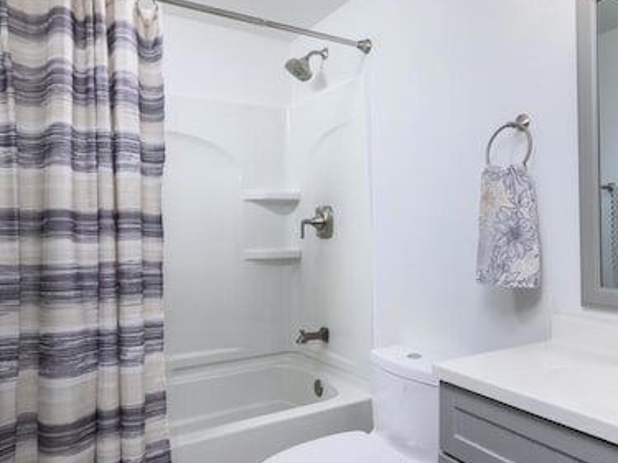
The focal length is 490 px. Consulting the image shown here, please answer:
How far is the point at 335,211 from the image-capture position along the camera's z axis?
8.62ft

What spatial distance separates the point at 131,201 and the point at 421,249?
1120 mm

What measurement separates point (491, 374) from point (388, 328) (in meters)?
1.11

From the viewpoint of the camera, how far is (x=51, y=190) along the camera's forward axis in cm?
168

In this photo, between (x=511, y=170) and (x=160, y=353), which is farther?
(x=160, y=353)

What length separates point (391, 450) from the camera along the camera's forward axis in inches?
65.4

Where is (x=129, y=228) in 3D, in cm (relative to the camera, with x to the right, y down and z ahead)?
(-62, -1, 178)

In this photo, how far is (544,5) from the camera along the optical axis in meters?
1.46

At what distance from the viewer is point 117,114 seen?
1.78 meters

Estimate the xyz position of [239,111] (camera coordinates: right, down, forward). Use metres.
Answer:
(-0.39, -0.70, 2.90)

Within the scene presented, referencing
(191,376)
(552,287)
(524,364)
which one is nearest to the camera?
(524,364)

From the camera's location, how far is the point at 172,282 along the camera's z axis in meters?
2.73

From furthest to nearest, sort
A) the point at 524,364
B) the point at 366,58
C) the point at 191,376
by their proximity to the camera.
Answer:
1. the point at 191,376
2. the point at 366,58
3. the point at 524,364

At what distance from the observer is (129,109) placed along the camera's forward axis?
179 cm

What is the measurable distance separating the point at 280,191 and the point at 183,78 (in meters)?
0.82

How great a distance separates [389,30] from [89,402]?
189cm

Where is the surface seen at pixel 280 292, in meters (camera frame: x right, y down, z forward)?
(-0.16, 0.37, 3.01)

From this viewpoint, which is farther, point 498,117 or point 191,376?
point 191,376

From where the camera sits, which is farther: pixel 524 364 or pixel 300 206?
pixel 300 206

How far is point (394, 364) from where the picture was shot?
5.69ft

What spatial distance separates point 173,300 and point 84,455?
107 centimetres

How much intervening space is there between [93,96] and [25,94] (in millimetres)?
200

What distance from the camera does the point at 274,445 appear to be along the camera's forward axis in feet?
6.68
